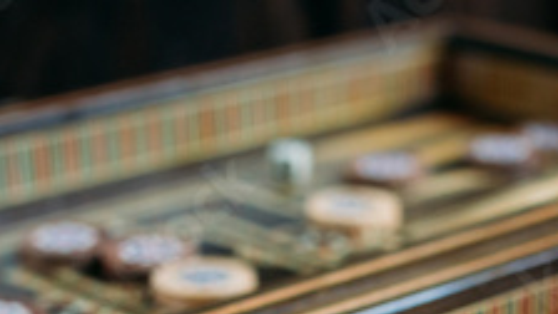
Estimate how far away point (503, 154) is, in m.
0.913
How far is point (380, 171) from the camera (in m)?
0.890
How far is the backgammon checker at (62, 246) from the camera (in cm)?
80.4
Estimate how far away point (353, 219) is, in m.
0.841
